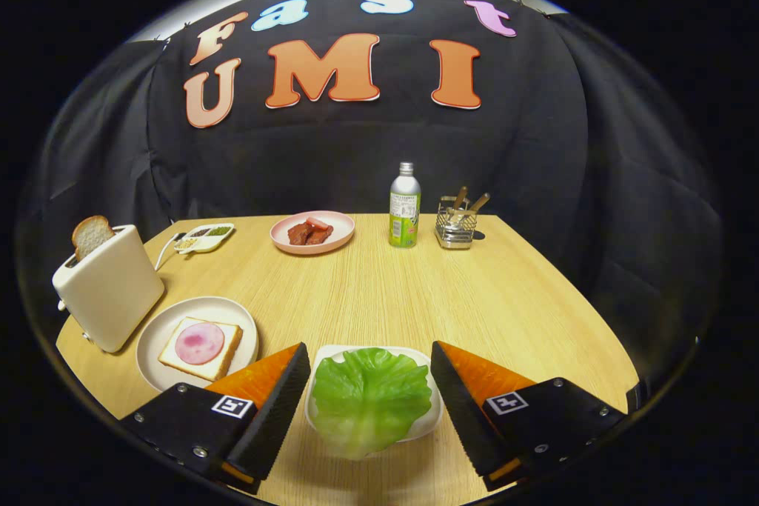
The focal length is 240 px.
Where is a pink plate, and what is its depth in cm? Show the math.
Position in the image: (342, 223)
Endpoints: (271, 236), (354, 228)
Size in pixels = √((354 − 271)² + (236 − 228)²) = 83 px
Real size ≈ 20.0 cm
Depth = focal length × real size ÷ size in pixels = 240 × 20.0 ÷ 83 = 57.8 cm
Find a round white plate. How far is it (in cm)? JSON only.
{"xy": [210, 308], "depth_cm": 30.0}
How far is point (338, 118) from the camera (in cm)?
62.2
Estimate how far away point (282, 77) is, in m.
0.533
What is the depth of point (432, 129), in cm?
61.4
